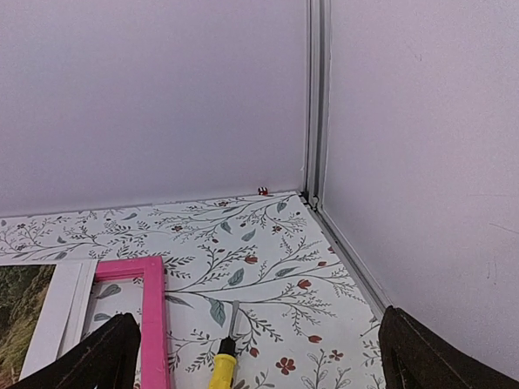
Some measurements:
Q1. how much do i slide the jaws over and up or down so they're lined up on the screwdriver @ (x=224, y=360)
A) left 2.5 centimeters; up 13.3 centimeters B) right 2.5 centimeters; down 13.3 centimeters C) left 2.5 centimeters; down 13.3 centimeters D) right 2.5 centimeters; up 13.3 centimeters
A1. C)

Q2. The screwdriver @ (x=224, y=360) — how far ahead of the fingertips along the approach axis?
A) 6.5 centimeters B) 3.3 centimeters C) 0.8 centimeters D) 1.6 centimeters
A2. A)

